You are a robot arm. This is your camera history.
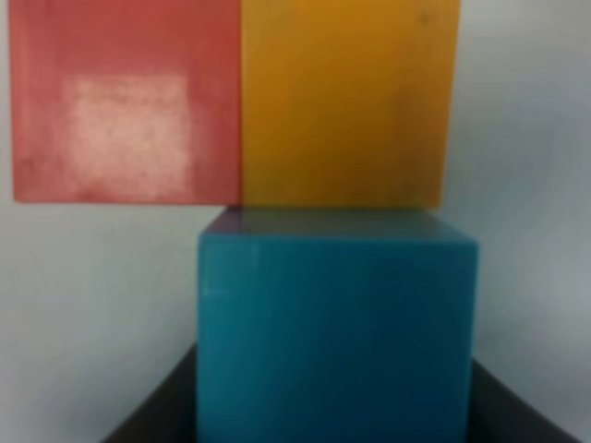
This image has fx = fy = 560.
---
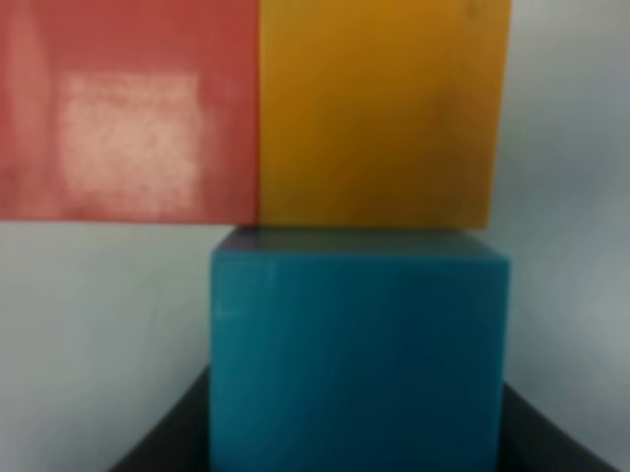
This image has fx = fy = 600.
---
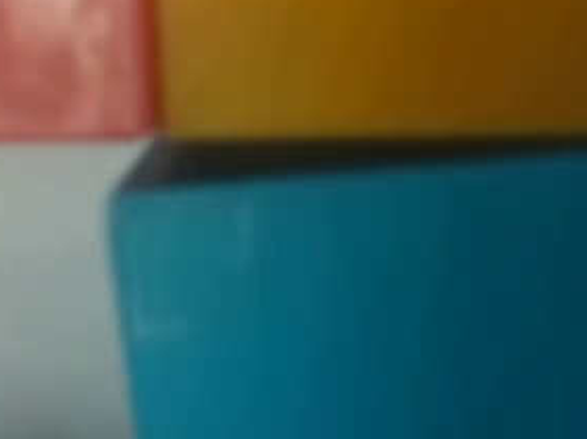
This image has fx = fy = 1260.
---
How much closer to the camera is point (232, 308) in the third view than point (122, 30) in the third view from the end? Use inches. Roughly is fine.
1 inch.
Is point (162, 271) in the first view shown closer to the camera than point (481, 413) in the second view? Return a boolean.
False
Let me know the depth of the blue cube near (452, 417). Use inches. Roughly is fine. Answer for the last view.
Roughly 4 inches.
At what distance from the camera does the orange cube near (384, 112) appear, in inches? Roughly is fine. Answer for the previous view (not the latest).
Roughly 4 inches.
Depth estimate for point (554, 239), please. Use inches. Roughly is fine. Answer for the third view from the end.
Roughly 6 inches.
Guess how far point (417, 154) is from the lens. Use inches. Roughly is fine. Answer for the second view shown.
Roughly 4 inches.
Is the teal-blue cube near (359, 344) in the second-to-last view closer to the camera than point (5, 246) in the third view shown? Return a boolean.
True
